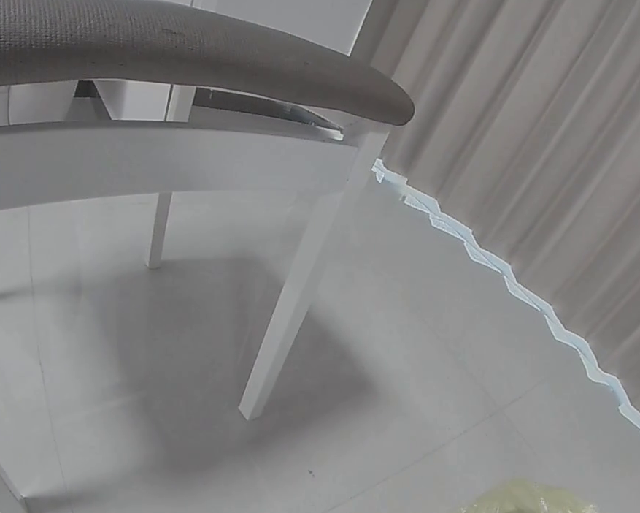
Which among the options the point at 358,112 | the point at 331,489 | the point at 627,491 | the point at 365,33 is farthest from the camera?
the point at 365,33

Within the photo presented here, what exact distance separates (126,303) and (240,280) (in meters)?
0.239

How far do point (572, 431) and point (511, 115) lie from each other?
1.162 meters

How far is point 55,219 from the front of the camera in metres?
0.725

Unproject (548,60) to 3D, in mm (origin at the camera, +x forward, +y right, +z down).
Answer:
(1289, 840, -781)

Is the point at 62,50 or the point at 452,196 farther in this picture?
the point at 452,196

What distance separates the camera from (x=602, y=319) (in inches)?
45.43

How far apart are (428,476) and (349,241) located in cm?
70.8

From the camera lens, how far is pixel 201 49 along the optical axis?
0.170 metres

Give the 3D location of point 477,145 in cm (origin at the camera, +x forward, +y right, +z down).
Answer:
(151.2, 63.1, -47.2)

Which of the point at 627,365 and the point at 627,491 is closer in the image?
the point at 627,491

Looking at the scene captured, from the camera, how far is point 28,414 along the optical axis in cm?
37.6

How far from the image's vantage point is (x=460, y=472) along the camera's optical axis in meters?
0.553

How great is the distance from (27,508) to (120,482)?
0.115m

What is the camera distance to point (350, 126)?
1.046ft

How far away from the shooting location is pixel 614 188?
3.687ft

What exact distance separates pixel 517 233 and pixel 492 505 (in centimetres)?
136.8

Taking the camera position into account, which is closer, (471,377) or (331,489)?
(331,489)

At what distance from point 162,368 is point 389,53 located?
73.99 inches

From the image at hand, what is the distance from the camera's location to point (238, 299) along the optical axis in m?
0.720

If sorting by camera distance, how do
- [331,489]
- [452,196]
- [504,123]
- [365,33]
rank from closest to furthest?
[331,489] → [504,123] → [452,196] → [365,33]

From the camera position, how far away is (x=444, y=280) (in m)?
1.155

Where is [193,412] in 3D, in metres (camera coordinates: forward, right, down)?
(0.477, -0.177, 0.210)
